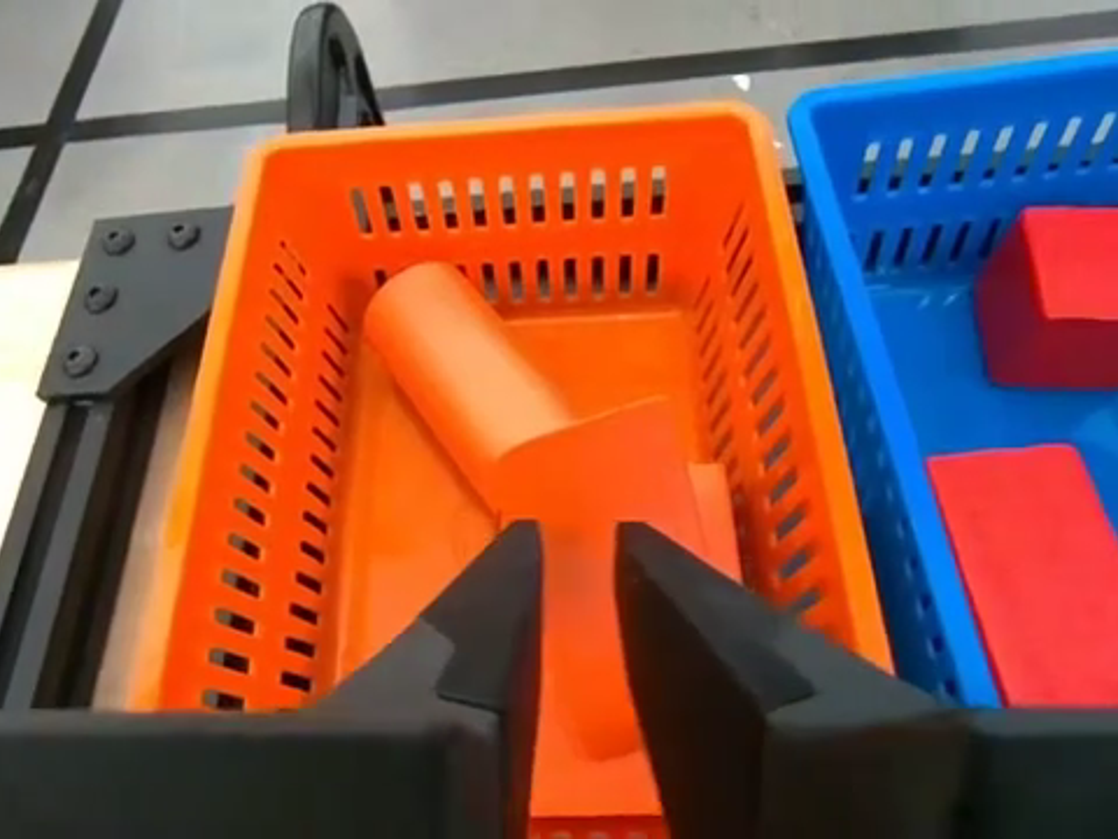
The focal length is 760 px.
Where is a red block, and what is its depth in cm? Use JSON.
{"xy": [1086, 299], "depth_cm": 16.2}
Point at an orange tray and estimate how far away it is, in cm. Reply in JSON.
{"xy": [609, 217], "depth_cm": 17.6}
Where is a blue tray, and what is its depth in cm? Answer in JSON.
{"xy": [1112, 129], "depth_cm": 16.2}
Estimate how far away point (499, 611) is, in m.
0.075
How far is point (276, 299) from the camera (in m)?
0.167
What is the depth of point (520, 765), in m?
0.076
